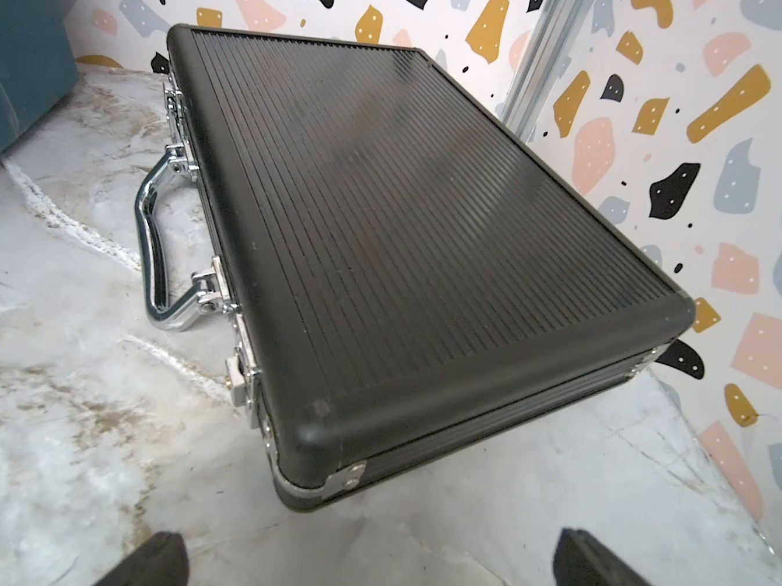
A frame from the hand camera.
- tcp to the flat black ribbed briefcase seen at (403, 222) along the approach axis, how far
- 11.6 centimetres.
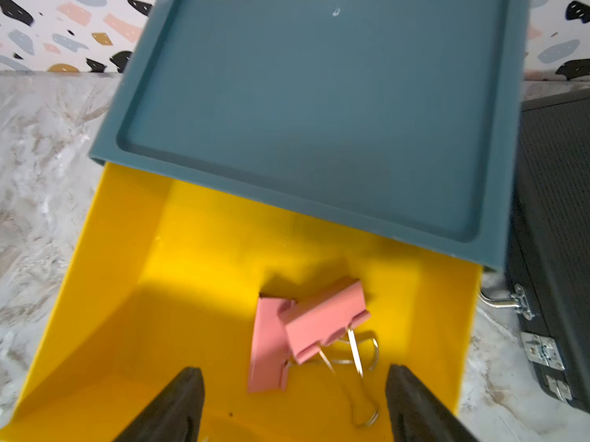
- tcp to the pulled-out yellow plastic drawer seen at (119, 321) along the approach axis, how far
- 6.3 centimetres.
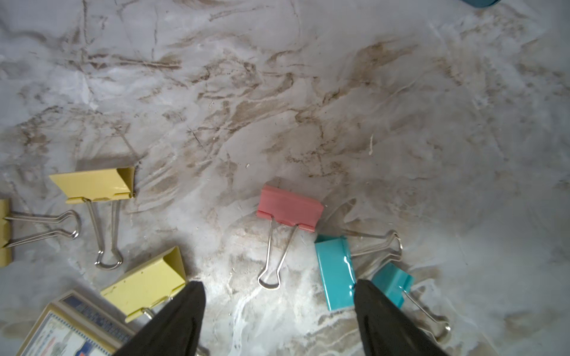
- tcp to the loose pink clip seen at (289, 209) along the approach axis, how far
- 7.0 centimetres.
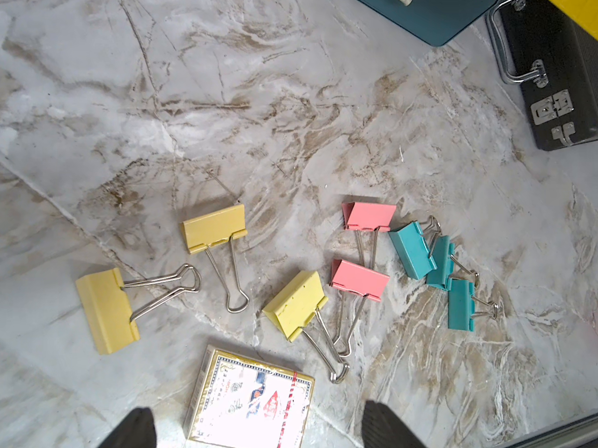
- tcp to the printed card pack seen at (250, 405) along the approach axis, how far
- 9.3 centimetres.
